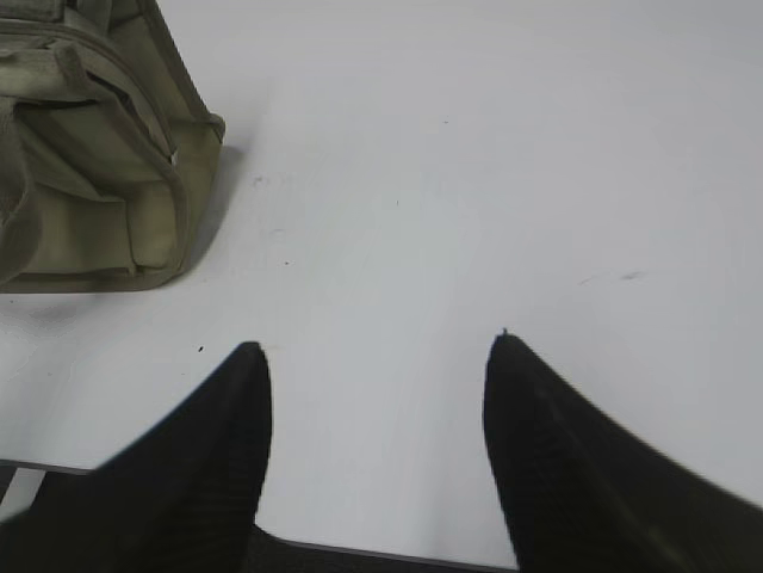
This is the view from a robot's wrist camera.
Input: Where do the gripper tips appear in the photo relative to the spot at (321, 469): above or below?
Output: The gripper tips appear above the spot at (321, 469) in the photo.
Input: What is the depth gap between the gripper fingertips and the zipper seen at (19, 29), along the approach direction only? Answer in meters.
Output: 0.263 m along the approach axis.
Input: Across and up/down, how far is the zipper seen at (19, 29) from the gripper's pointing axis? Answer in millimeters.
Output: The gripper should go 197 mm to the left and 57 mm up.
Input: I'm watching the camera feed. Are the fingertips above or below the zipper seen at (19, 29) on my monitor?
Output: In the picture, the fingertips are below the zipper seen at (19, 29).
